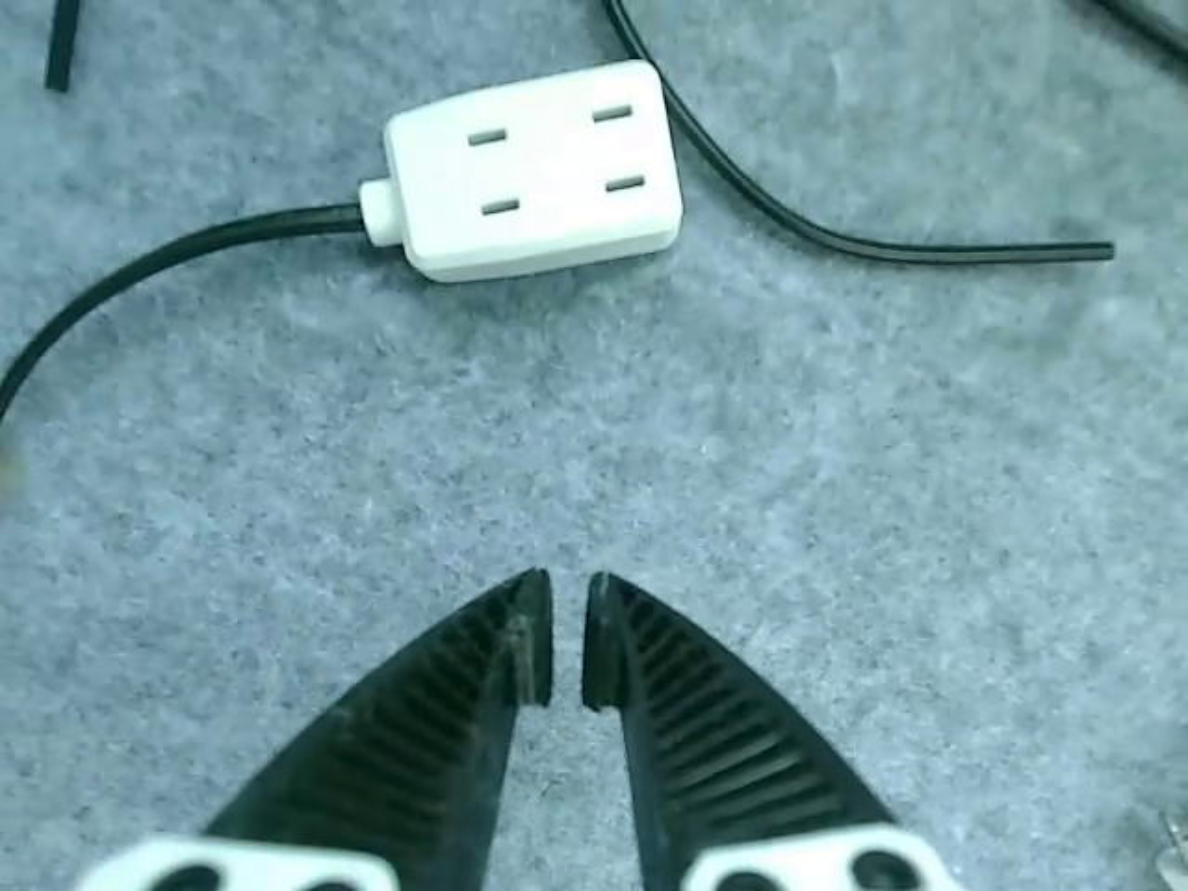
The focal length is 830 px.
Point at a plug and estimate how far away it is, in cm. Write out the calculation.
Location: (539, 175)
Endpoints: (361, 205), (673, 150)
Span in the image = sqrt((673 - 361)**2 + (205 - 150)**2) = 317 px
Actual span ~ 5.6 cm
Depth = focal length * actual span / span in the image = 830 * 5.6 / 317 = 14.7 cm
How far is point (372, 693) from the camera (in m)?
0.098
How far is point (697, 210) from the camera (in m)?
0.164
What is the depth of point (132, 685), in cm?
18.0
